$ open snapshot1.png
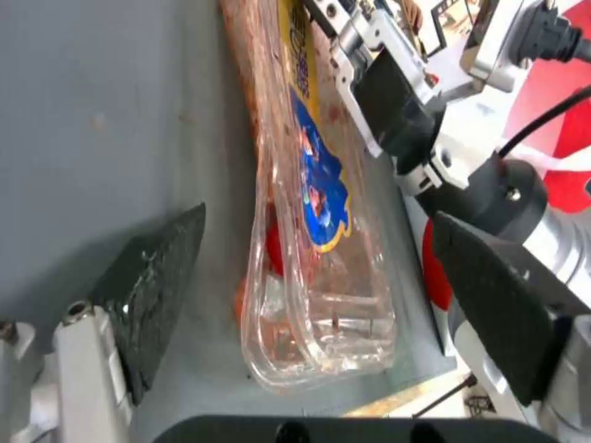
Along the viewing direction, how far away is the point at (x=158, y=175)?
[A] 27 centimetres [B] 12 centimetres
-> [B]
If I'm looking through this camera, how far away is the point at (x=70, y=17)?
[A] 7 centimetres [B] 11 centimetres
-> [B]
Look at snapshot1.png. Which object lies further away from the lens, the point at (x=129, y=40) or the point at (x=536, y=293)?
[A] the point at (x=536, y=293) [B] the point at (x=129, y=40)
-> [B]
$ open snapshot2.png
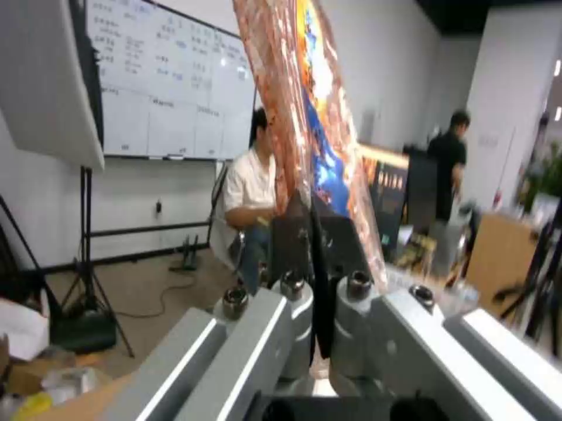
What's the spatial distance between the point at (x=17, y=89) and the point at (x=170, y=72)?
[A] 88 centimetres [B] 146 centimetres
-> [B]
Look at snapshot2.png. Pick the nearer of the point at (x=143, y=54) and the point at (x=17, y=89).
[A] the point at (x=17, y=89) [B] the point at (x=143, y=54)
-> [A]
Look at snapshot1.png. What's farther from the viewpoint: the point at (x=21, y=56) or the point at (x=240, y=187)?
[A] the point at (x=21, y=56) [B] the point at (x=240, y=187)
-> [B]
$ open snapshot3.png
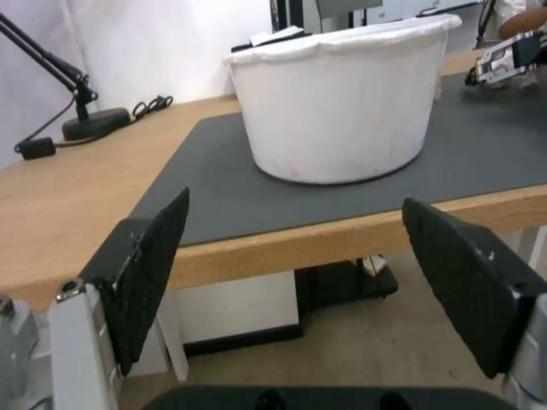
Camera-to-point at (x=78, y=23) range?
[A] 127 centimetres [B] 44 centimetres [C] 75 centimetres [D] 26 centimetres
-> [C]
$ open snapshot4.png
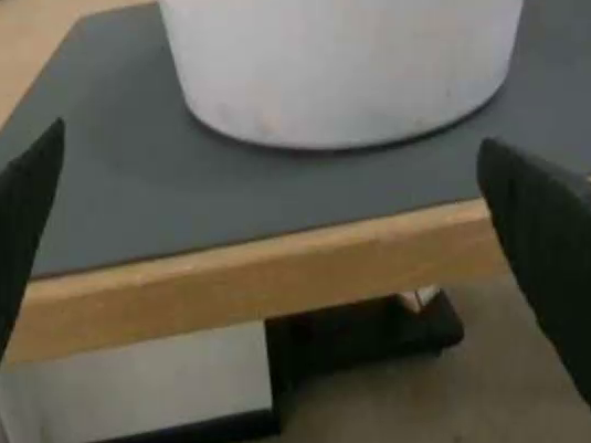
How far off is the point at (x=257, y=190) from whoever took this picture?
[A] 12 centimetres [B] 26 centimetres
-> [B]
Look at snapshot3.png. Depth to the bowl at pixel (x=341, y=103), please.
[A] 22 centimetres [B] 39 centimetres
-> [A]
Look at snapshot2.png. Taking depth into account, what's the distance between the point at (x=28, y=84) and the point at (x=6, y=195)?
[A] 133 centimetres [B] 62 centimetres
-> [A]
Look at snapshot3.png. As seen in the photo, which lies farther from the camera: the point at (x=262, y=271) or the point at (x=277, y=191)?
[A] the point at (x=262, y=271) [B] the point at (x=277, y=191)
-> [B]
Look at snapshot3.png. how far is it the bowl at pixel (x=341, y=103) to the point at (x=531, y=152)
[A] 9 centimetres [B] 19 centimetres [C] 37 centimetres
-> [B]
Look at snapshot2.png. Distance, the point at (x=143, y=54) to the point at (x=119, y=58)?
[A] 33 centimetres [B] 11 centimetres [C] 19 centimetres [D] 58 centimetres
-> [C]
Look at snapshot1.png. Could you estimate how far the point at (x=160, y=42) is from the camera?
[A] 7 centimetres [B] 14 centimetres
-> [B]
